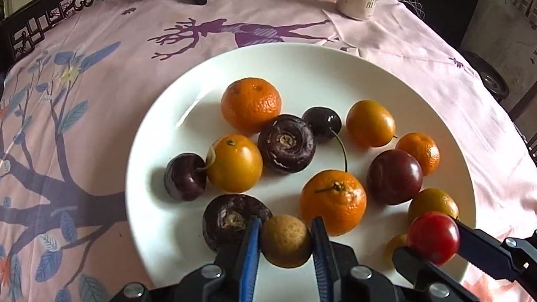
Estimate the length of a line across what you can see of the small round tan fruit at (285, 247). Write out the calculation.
Actual span ≈ 2.5 cm
Opposite edges: (284, 214), (286, 268)
Span in the image = √((286 - 284)² + (268 - 214)²) = 54 px
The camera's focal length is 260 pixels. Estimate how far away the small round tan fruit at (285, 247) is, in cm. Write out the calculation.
Distance from the camera = focal length · actual span / span in the image = 260 · 2.5 / 54 = 12.0 cm
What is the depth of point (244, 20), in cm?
31.6
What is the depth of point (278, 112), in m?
0.19
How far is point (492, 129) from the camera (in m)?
0.26
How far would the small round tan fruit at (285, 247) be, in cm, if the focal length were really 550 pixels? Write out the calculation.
Distance from the camera = focal length · actual span / span in the image = 550 · 2.5 / 54 = 25.5 cm
